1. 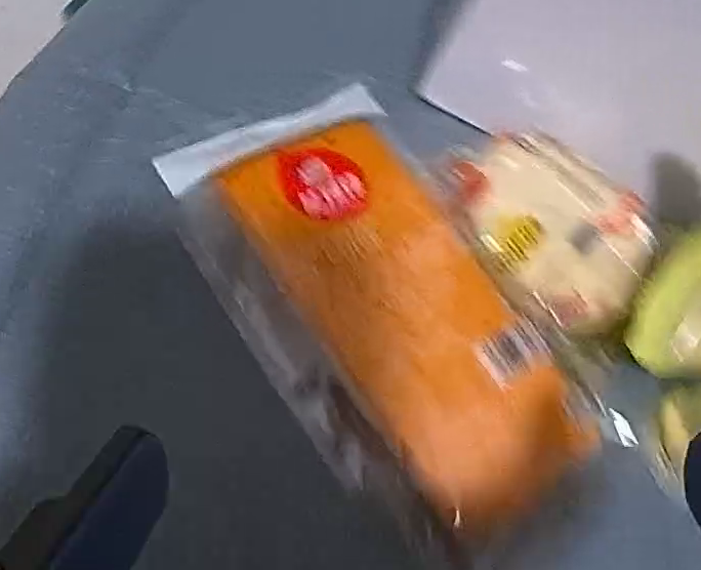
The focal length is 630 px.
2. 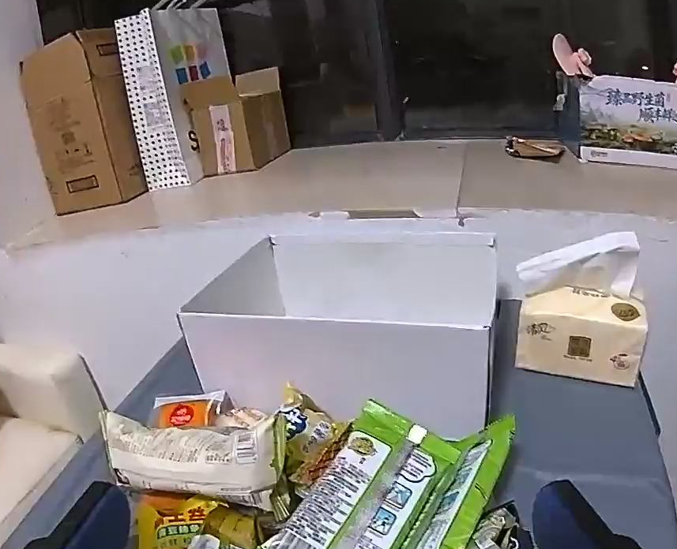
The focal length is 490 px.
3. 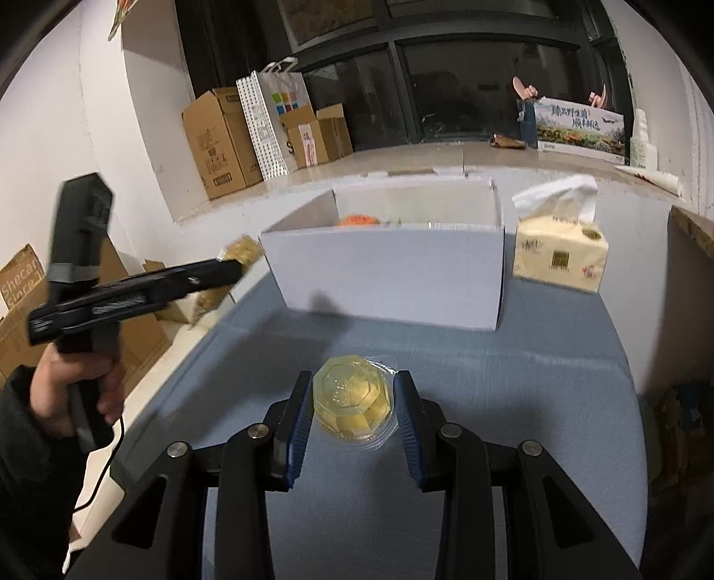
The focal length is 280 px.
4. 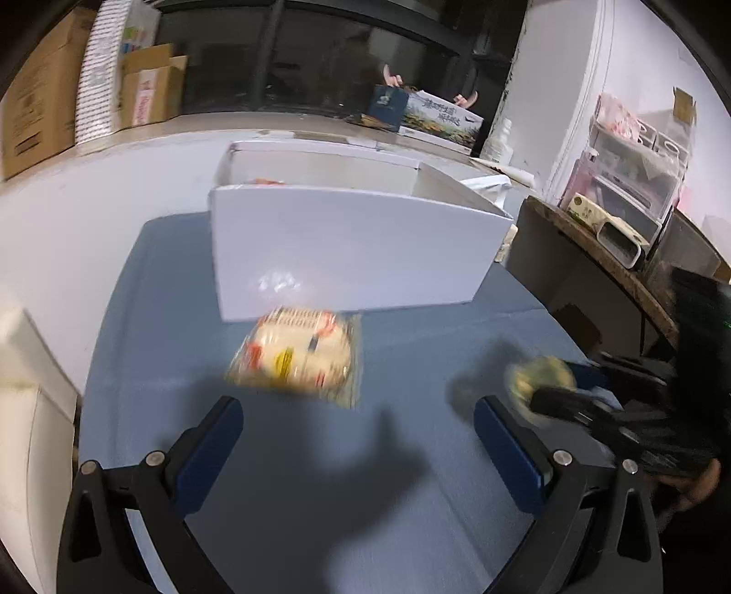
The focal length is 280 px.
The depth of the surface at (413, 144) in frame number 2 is 1023 millimeters.
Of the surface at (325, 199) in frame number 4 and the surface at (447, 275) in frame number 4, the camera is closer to the surface at (325, 199) in frame number 4.
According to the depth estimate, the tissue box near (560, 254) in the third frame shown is 266 millimeters from the camera.
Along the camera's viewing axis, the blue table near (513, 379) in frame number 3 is 217 millimeters out.
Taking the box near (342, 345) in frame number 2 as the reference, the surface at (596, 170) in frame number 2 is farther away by 326 millimeters.
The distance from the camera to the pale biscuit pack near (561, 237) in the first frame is 198 millimeters.
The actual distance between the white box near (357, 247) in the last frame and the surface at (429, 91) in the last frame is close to 1044 millimeters.
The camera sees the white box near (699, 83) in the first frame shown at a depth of 191 millimeters.
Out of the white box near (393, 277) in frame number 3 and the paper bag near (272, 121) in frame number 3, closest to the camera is the white box.
